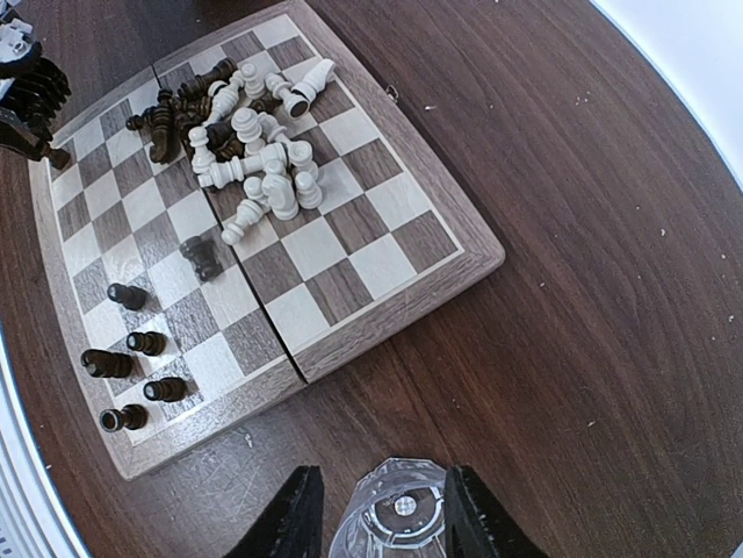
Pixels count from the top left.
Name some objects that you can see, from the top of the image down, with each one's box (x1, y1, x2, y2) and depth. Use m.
wooden chess board: [30, 1, 504, 479], 0.219 m
white chess piece: [291, 58, 336, 103], 0.247 m
black chess piece: [178, 58, 238, 101], 0.234 m
white chess piece: [240, 63, 266, 101], 0.248 m
white chess piece: [202, 71, 244, 126], 0.240 m
white chess piece: [265, 73, 310, 119], 0.242 m
white chess piece: [231, 108, 266, 156], 0.201 m
white chess piece: [188, 126, 216, 174], 0.217 m
white chess piece: [287, 141, 319, 180], 0.216 m
white chess piece: [295, 172, 323, 209], 0.226 m
white chess piece: [262, 174, 300, 221], 0.213 m
white chess piece: [244, 176, 270, 214], 0.212 m
white chess piece: [222, 199, 264, 245], 0.221 m
black chess piece: [180, 236, 223, 282], 0.229 m
black chess piece: [107, 284, 147, 312], 0.209 m
black chess piece: [127, 331, 167, 357], 0.201 m
black chess piece: [81, 349, 132, 378], 0.178 m
black chess piece: [143, 377, 187, 402], 0.196 m
black chess piece: [100, 405, 147, 432], 0.193 m
clear glass cup: [329, 458, 446, 558], 0.215 m

